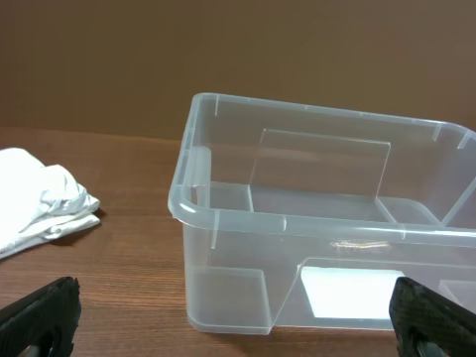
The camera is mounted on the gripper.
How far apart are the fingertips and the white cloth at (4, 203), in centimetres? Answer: Roughly 34.0 centimetres.
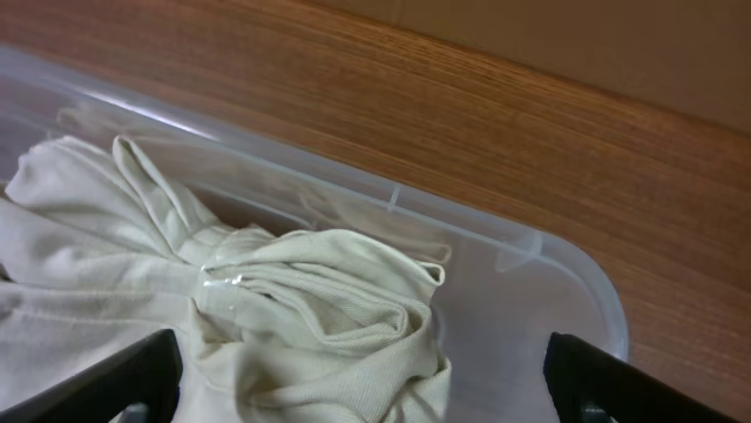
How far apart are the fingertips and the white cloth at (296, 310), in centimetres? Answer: Roughly 9.6 centimetres.
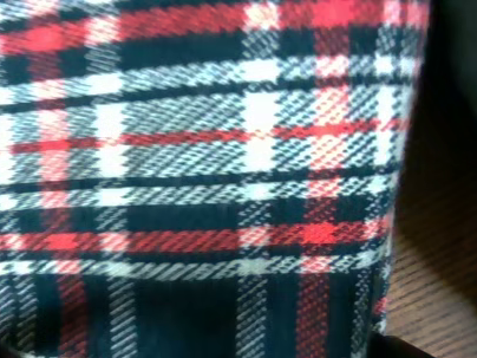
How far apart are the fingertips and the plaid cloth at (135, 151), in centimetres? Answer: Roughly 5.1 centimetres.
